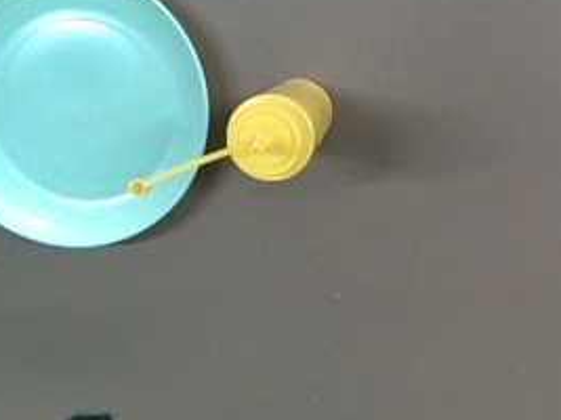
depth of the point at (545, 114) = 54.9 cm
farther from camera (the point at (406, 122) vs the point at (7, 292)) = the point at (7, 292)
the point at (513, 32) observed depth = 54.0 cm
the point at (545, 114) to the point at (513, 32) straight line = 6.2 cm
the point at (461, 32) observed depth = 54.7 cm
depth to the point at (108, 72) = 59.6 cm
measured depth of the point at (459, 229) = 58.0 cm
